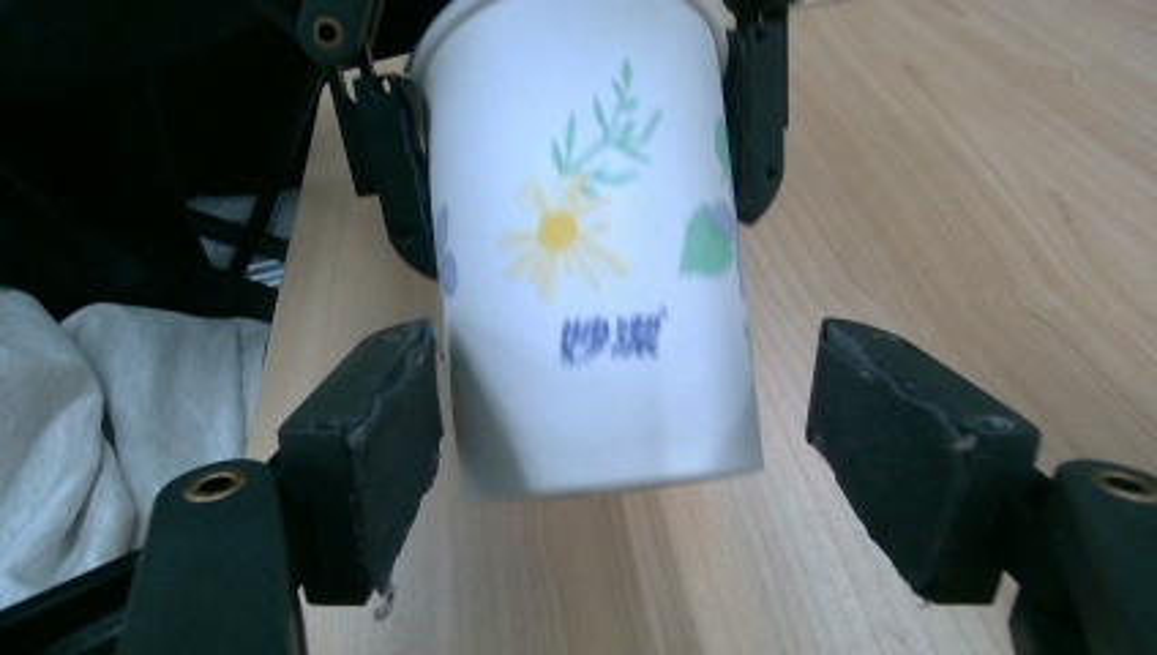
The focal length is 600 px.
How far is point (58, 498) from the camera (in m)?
0.208
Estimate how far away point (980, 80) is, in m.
0.309
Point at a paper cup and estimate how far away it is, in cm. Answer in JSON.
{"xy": [604, 388], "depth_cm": 9.0}
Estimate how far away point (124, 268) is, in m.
0.311
